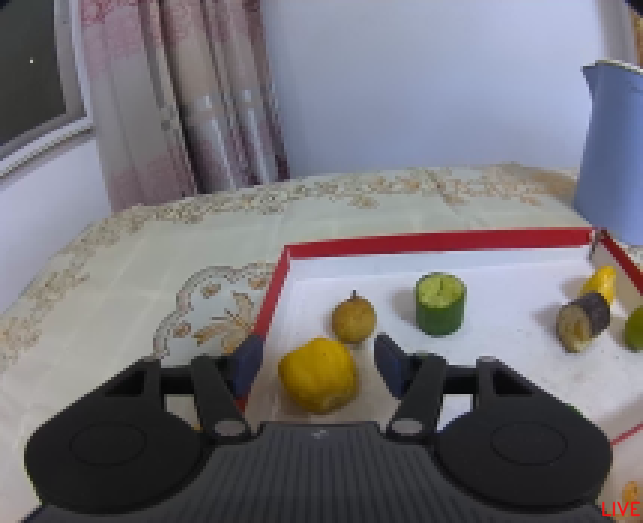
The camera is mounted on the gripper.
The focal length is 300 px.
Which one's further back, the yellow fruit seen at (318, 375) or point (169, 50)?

Point (169, 50), I'd say.

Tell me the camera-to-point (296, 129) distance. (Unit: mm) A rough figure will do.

It's about 1116 millimeters away.

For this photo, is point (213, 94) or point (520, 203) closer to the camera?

Point (520, 203) is nearer.

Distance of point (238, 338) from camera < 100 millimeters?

nope

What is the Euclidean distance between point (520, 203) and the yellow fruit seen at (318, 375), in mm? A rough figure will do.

358 millimeters

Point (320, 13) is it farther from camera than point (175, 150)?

yep

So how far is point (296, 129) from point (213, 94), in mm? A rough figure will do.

Looks like 483 millimeters.

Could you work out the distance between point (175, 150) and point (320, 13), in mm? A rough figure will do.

Straight line: 718 millimeters.

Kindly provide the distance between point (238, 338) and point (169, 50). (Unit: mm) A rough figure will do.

Estimated: 783 millimeters.

